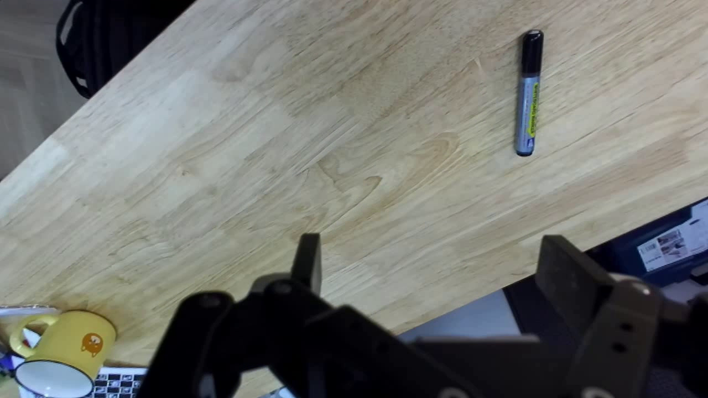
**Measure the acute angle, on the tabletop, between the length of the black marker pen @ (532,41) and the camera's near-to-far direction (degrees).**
7°

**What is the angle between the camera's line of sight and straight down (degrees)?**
36°

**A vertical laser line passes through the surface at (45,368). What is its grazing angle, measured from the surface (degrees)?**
85°

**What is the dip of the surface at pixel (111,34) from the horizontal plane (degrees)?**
19°

